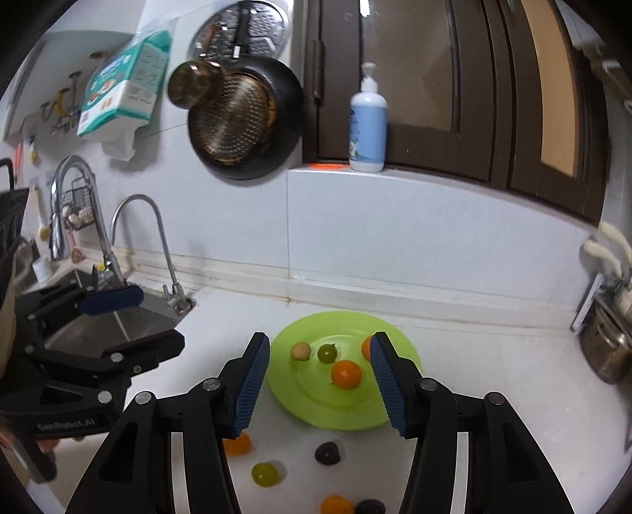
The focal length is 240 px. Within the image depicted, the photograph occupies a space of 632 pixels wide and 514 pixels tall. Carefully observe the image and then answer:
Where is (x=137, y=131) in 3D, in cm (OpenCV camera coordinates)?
(-42.4, -32.8, 37.7)

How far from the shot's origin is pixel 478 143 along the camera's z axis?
0.33 m

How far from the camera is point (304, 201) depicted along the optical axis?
1.291ft

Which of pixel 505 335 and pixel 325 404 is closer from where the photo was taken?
pixel 325 404

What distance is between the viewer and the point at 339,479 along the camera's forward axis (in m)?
0.19

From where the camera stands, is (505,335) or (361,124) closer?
(361,124)

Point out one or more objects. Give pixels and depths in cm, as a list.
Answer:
- green plate (288, 399): 26.8 cm
- dark fruit (327, 453): 20.1 cm
- worktop (493, 379): 28.7 cm

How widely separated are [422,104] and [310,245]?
1.127ft

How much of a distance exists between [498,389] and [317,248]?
39.3 cm

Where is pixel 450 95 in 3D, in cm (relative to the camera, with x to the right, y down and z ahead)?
(24.3, -32.7, 31.6)

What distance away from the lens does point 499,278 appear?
1.217 ft

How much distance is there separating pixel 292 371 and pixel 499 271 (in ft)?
1.32

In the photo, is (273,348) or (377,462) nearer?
(377,462)

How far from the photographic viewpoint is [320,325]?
39.3 cm

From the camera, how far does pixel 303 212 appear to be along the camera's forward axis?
0.40 m

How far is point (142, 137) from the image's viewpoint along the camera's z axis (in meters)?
0.38

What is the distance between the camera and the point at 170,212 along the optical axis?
1.523 ft

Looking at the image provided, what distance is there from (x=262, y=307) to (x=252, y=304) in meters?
0.02
